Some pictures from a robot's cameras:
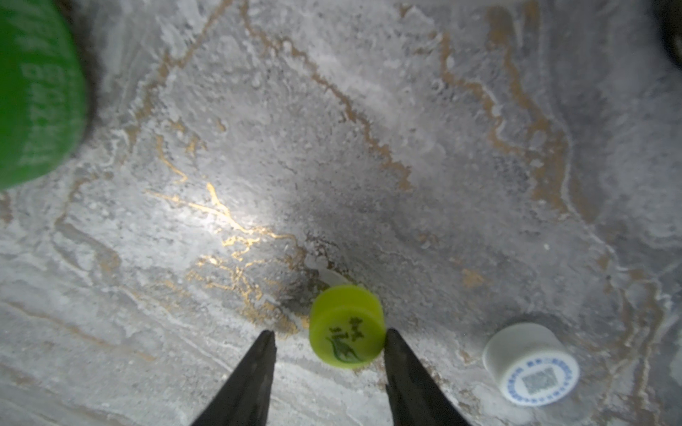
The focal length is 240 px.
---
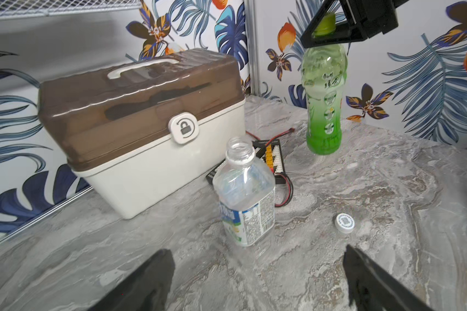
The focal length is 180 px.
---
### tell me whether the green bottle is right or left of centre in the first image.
left

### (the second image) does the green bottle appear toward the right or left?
right

